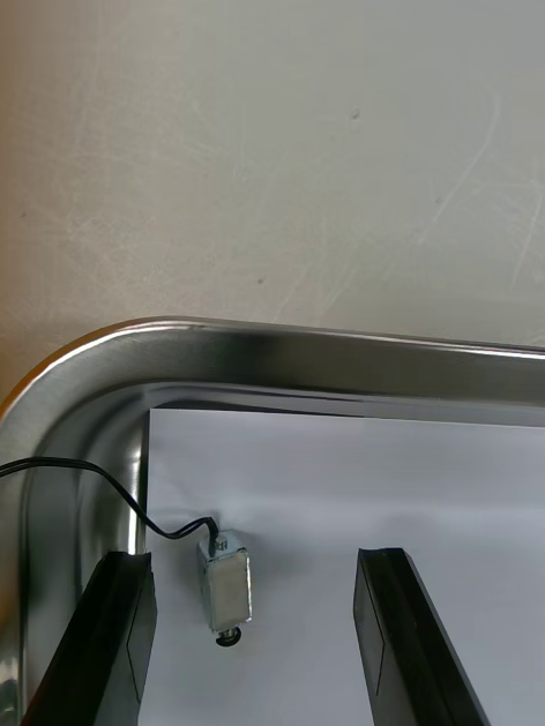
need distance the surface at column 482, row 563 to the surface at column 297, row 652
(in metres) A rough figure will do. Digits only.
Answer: 0.06
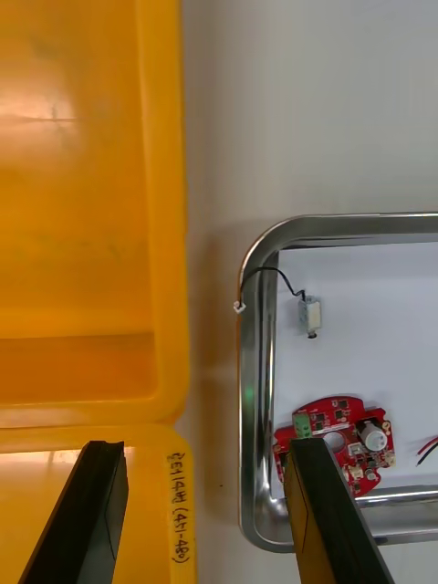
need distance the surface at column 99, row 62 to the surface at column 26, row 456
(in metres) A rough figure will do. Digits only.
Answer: 0.27
